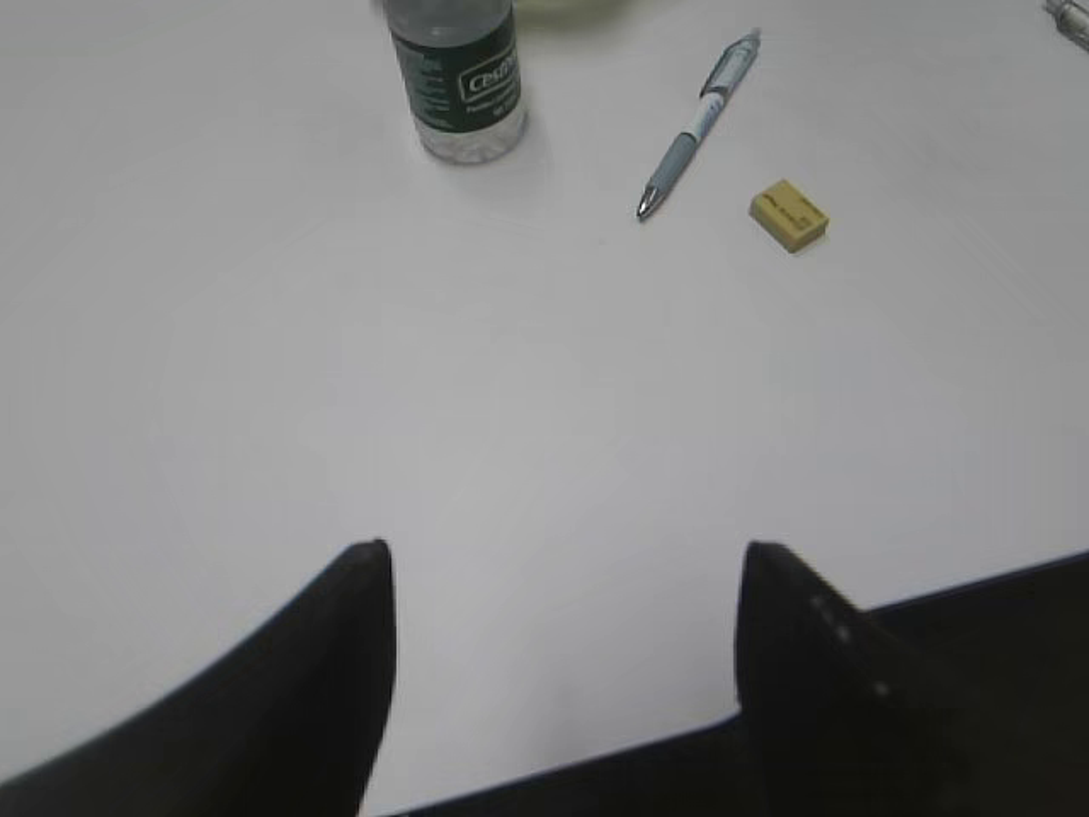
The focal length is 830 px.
Q: If I tell someone standing where the camera is to look left of the bottle located at x=455, y=43 to find the small yellow eraser block located at x=780, y=208, is that correct advice?
A: no
Q: If the arm was aimed at the small yellow eraser block located at x=780, y=208 but stopped at the bottle located at x=455, y=43, on which side of its target did it miss, left or right?
A: left
